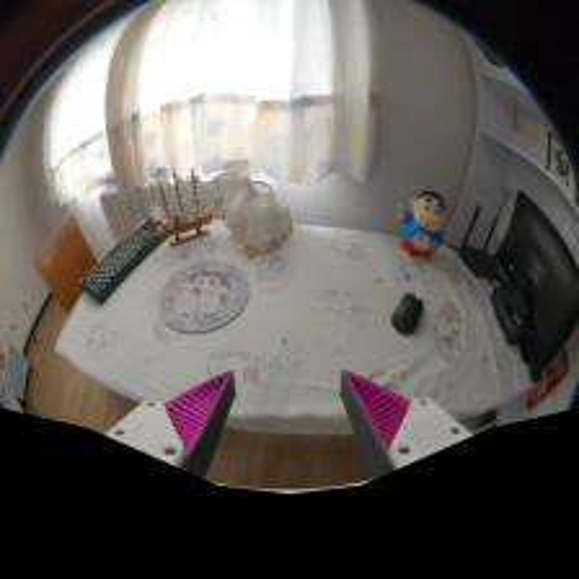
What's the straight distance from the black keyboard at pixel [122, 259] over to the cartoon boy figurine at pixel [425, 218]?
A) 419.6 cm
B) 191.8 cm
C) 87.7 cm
C) 87.7 cm
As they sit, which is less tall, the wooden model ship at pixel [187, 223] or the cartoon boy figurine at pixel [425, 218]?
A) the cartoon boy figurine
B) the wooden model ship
B) the wooden model ship
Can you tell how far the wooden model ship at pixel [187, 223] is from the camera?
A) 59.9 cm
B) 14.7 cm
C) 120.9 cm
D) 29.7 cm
A) 59.9 cm
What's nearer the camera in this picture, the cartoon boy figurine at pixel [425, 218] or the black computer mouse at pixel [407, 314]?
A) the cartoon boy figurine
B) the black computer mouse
B) the black computer mouse
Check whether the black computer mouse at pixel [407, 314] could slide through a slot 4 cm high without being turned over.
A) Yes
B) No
A) Yes
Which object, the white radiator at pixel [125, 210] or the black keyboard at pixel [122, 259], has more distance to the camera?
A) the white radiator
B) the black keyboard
A) the white radiator
